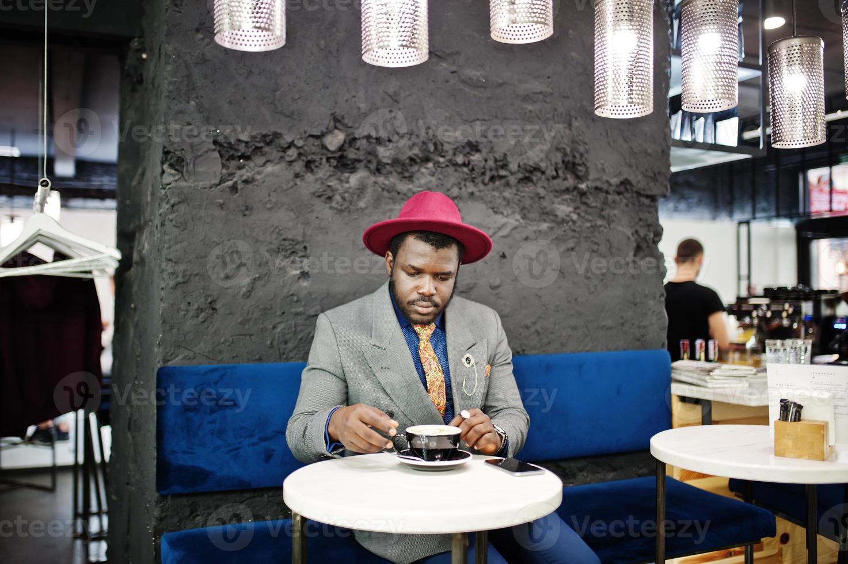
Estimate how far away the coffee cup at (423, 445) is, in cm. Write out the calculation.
Edges: (393, 439), (460, 439)
True size across the view ≈ 15.9 cm
Size in pixels = 460 - 393 = 67 px
Focal length ≈ 680 px
Distance from the camera = focal length * true size / size in pixels = 680 * 15.9 / 67 = 161.4 cm
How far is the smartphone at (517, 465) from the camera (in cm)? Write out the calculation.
Edges: (484, 461), (543, 470)
True size across the view ≈ 14.7 cm
Size in pixels = sqrt((543 - 484)^2 + (470 - 461)^2) = 60 px
Distance from the camera = focal length * true size / size in pixels = 680 * 14.7 / 60 = 166.6 cm
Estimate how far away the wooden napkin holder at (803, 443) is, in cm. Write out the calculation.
Edges: (773, 445), (833, 446)
True size across the view ≈ 16.0 cm
Size in pixels = sqrt((833 - 773)^2 + (446 - 445)^2) = 60 px
Distance from the camera = focal length * true size / size in pixels = 680 * 16.0 / 60 = 181.3 cm
